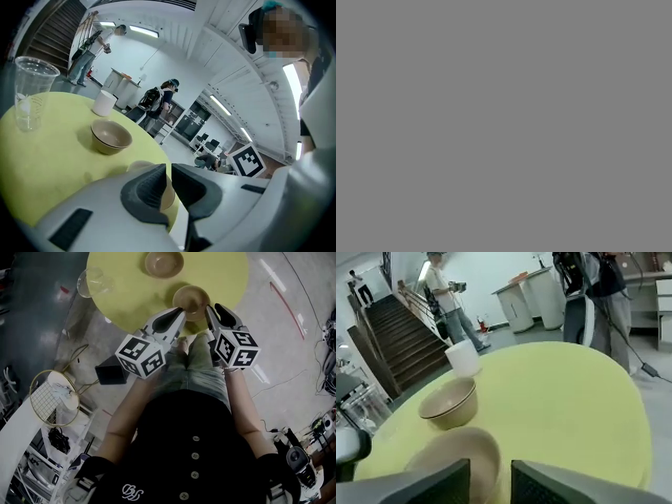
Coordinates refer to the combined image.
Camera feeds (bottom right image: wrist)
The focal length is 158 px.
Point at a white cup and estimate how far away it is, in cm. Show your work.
Position in the image: (461, 358)
Opposite edges: (452, 366), (477, 353)
Apparent size = √((477 − 452)² + (366 − 353)²) = 28 px
Real size ≈ 8.1 cm
Distance from the camera = focal length × real size / apparent size = 158 × 8.1 / 28 = 45.7 cm
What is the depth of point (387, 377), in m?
2.25
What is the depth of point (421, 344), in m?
3.09
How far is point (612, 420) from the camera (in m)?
0.16
